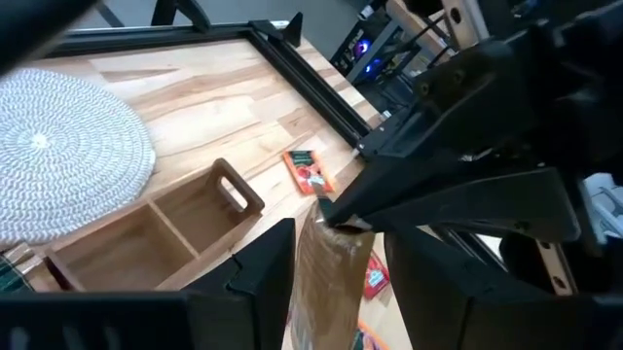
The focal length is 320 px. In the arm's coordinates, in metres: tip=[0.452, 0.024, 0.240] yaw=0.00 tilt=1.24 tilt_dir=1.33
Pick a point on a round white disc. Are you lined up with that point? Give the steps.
Round white disc: at (58, 146)
Spot straight below the gripper: (318, 252)
Gap right in the image ~ -0.156 m
Gap up in the image ~ 0.169 m
Image right, in the arm's axes = (cos(yaw), sin(yaw)) = (cos(0.00), sin(0.00)) = (1.000, 0.000)
Image up, in the arm's axes = (-sin(yaw), cos(yaw)) = (0.000, 1.000)
Move = gap right * image right + gap up * image up = -0.156 * (1.000, 0.000) + 0.169 * (0.000, 1.000) = (-0.156, 0.169) m
Target = tip + move = (0.452, 0.024) + (-0.156, 0.169) = (0.296, 0.193) m
Distance to move = sqrt((-0.156)**2 + 0.169**2) = 0.230 m
Lined up (within 0.02 m)? 0.230 >= 0.02, so no
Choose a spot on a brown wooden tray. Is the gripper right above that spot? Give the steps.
Brown wooden tray: at (155, 233)
Spot straight below the gripper: (318, 252)
Gap right in the image ~ -0.046 m
Gap up in the image ~ 0.109 m
Image right, in the arm's axes = (cos(yaw), sin(yaw)) = (cos(0.00), sin(0.00)) = (1.000, 0.000)
Image up, in the arm's axes = (-sin(yaw), cos(yaw)) = (0.000, 1.000)
Move = gap right * image right + gap up * image up = -0.046 * (1.000, 0.000) + 0.109 * (0.000, 1.000) = (-0.046, 0.109) m
Target = tip + move = (0.452, 0.024) + (-0.046, 0.109) = (0.406, 0.133) m
Distance to move = sqrt((-0.046)**2 + 0.109**2) = 0.118 m
Lined up (within 0.02 m)? 0.118 >= 0.02, so no
